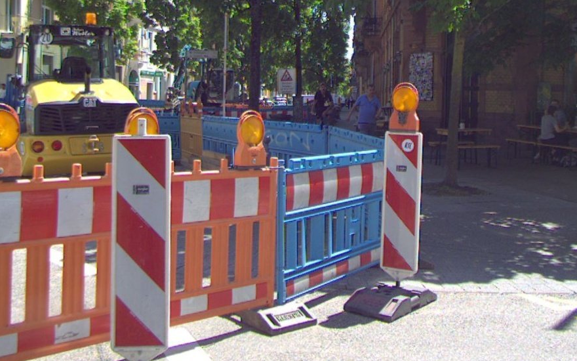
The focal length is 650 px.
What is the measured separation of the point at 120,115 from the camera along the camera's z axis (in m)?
8.98

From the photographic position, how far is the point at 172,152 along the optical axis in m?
3.38

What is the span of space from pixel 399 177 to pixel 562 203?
4.74 metres

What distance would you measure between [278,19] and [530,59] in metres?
8.64

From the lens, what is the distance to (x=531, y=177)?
1186 cm

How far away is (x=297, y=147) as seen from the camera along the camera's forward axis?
9.41 meters

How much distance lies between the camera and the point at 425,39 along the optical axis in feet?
63.6

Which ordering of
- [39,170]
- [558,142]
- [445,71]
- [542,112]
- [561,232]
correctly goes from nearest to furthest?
[39,170] → [561,232] → [558,142] → [542,112] → [445,71]

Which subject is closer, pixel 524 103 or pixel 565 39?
pixel 565 39

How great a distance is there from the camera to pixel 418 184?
5.27 metres

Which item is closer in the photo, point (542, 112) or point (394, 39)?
point (542, 112)

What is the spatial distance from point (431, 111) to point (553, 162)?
226 inches

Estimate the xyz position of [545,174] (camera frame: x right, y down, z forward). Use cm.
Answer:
(482, -12, 1234)

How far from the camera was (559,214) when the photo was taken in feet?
28.1

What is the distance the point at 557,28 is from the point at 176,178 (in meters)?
14.0

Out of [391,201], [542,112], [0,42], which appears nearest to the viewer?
[391,201]

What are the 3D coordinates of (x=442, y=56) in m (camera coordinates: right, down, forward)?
(4.63, -3.62, 19.32)

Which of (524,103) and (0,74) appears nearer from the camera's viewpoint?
(524,103)

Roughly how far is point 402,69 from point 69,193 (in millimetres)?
16292

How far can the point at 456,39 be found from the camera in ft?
63.3

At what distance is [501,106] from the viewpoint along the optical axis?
18403 mm

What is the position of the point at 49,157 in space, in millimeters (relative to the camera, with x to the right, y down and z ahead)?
(-1211, -113, 3243)

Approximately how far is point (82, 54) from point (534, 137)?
34.9 ft
